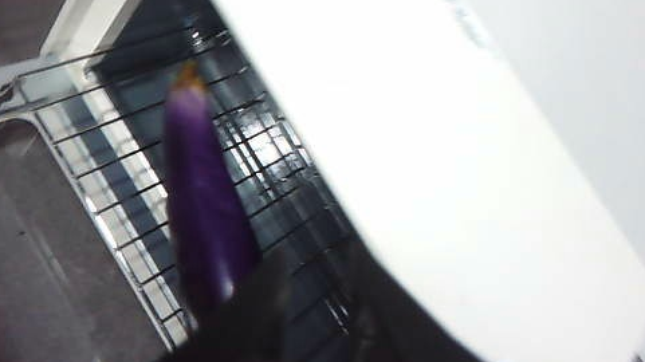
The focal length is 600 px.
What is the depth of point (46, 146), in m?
0.412
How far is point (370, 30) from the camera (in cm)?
34.4
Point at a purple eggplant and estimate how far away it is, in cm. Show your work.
Location: (217, 251)
Edge pixels: (167, 197), (233, 185)
Size in pixels = √((233 − 167)² + (197 − 185)²) = 67 px
True size ≈ 3.9 cm
Depth = focal length × true size ÷ size in pixels = 600 × 3.9 ÷ 67 = 34.9 cm
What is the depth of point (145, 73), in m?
0.410
